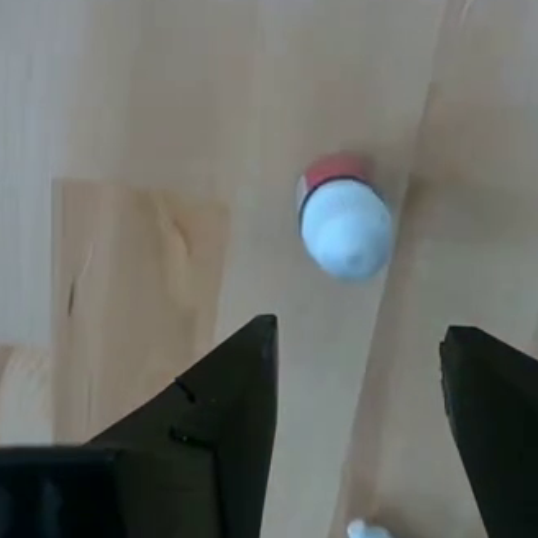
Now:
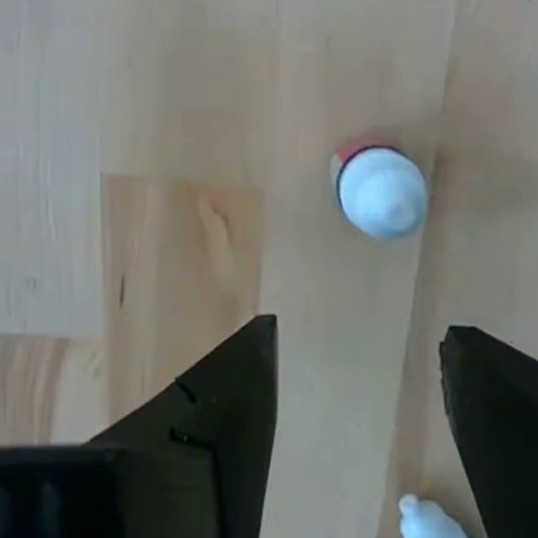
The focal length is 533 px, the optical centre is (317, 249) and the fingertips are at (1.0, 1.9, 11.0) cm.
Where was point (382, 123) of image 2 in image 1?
[357, 143]
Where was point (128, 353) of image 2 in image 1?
[75, 363]
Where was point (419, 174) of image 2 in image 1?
[385, 212]
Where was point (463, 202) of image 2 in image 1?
[433, 229]
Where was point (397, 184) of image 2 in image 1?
[360, 224]
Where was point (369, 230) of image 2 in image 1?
[330, 270]
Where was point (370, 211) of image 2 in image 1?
[331, 252]
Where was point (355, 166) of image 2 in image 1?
[320, 197]
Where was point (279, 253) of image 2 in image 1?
[240, 271]
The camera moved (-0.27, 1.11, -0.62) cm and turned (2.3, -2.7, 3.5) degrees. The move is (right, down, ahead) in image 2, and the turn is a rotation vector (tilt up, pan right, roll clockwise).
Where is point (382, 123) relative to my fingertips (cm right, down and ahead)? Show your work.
Same point in image 1: (357, 143)
Lens distortion: small
Corrected for the turn = (357, 143) rotated by (-2.3, 2.7, -3.5) degrees = (376, 162)
Shift in y = 162 - 123 = 39 px
Pixels from centre = 162 - 249 = -87 px
Depth = (focal length * move down - pixels from centre * move ahead) / shift = (533 * 1.11 - (-87) * (-0.62)) / 39 = (591.63 - 53.94) / 39 = 537.69 / 39 = 13.8 cm
Right of the camera = (x - centre x) * depth / focal length = (382 - 317) * 13.8 / 533 = 1.7 cm
Down from the camera = (y - centre y) * depth / focal length = (123 - 249) * 13.8 / 533 = -3.3 cm
From the fingertips = (right, down, depth) - fingertips = (1.7, -3.3, 13.8) - (1.0, 1.9, 11.0) = (0.7, -5.2, 2.8) cm
Is that point where the fingertips would close? no
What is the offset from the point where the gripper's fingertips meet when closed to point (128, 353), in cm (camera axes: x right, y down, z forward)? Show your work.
Same point in image 1: (75, 363)
Lens distortion: small
Corrected for the turn = (75, 363) rotated by (-2.3, 2.7, -3.5) degrees = (110, 397)
Shift in y = 397 - 353 = 44 px
Pixels from centre = 397 - 249 = 148 px
Depth = (focal length * move down - pixels from centre * move ahead) / shift = (533 * 1.11 - 148 * (-0.62)) / 44 = (591.63 - (-91.76)) / 44 = 683.39 / 44 = 15.5 cm
Right of the camera = (x - centre x) * depth / focal length = (128 - 317) * 15.5 / 533 = -5.5 cm
Down from the camera = (y - centre y) * depth / focal length = (353 - 249) * 15.5 / 533 = 3.0 cm
From the fingertips = (right, down, depth) - fingertips = (-5.5, 3.0, 15.5) - (1.0, 1.9, 11.0) = (-6.5, 1.1, 4.5) cm
Is that point where the fingertips would close? no
